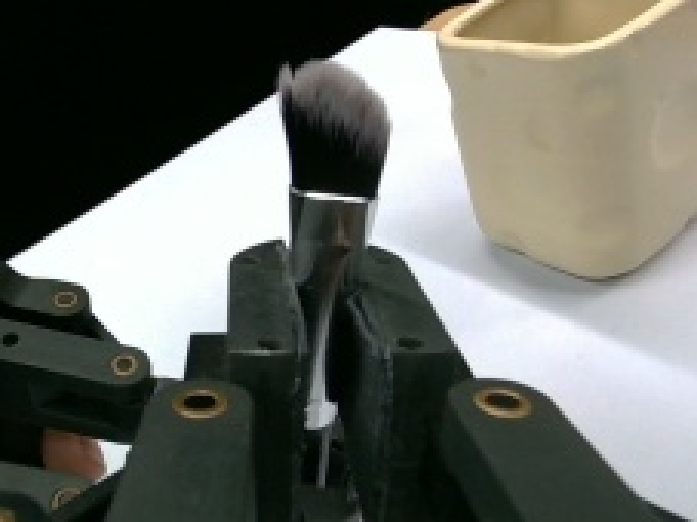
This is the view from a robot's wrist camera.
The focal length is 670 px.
the cream cup at <591, 105> depth estimate	23.9 centimetres
pixel <35, 333> depth estimate	12.6 centimetres
the makeup brush at <330, 173> depth estimate	8.5 centimetres
pixel <194, 259> depth estimate	40.3 centimetres
pixel <502, 299> depth estimate	30.5 centimetres
